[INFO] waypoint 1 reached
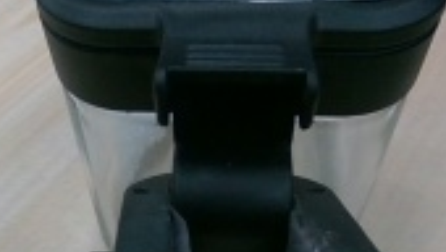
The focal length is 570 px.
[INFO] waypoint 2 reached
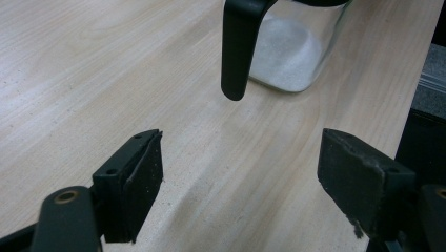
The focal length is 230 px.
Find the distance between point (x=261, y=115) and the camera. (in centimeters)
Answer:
15.6 centimetres.
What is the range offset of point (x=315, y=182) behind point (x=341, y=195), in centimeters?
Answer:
4.9 centimetres.
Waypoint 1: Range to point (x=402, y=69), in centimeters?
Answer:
9.3 centimetres.
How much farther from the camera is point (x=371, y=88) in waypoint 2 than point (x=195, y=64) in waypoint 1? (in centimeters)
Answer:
9.2 centimetres.
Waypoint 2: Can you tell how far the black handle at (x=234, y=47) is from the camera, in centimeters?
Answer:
11.3 centimetres.
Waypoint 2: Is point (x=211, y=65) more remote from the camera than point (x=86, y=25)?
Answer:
No.
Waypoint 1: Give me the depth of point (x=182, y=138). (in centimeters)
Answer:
8.4 centimetres.
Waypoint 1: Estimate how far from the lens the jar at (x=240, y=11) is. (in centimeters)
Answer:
8.5 centimetres.
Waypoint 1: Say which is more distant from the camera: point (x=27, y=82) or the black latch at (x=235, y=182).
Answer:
Point (x=27, y=82).
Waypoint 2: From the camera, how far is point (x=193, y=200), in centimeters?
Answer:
12.5 centimetres.
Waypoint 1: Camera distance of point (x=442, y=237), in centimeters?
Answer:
17.2 centimetres.
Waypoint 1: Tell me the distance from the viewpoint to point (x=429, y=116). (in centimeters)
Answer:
20.9 centimetres.
